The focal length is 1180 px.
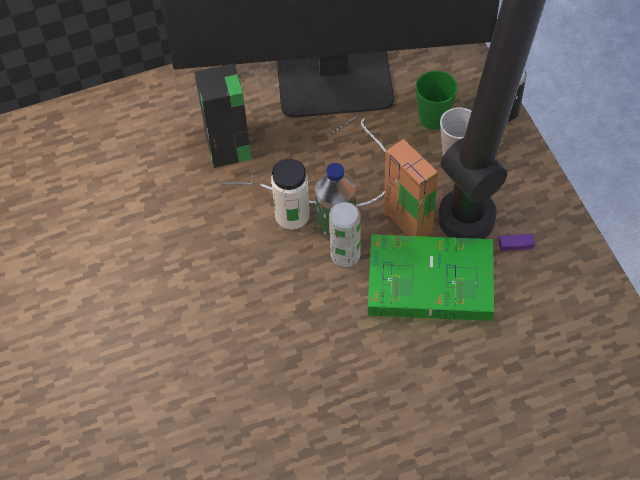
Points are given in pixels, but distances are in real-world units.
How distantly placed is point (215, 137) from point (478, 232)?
0.50 m

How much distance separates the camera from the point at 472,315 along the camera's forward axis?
2020 mm

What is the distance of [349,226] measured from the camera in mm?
1987

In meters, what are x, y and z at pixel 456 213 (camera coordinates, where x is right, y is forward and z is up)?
(0.242, 2.091, 0.047)

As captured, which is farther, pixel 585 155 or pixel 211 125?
pixel 585 155

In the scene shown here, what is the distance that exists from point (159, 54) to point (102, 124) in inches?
16.04

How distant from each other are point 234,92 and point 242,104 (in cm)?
3.3

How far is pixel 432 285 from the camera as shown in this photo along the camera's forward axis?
203.5 centimetres

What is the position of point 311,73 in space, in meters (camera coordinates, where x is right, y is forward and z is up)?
(-0.017, 2.329, 0.328)

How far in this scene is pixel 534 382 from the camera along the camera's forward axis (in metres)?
1.97

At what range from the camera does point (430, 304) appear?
79.35 inches

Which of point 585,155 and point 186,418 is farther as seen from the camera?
point 585,155

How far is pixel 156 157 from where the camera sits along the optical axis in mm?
2239

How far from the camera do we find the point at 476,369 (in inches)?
78.04

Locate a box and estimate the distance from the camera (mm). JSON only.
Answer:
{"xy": [223, 114], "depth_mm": 2100}

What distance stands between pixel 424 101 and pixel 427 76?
0.207 ft

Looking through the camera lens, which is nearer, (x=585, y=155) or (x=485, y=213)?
(x=485, y=213)

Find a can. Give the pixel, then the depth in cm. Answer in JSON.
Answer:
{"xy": [344, 234], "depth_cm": 200.3}

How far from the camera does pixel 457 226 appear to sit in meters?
2.10
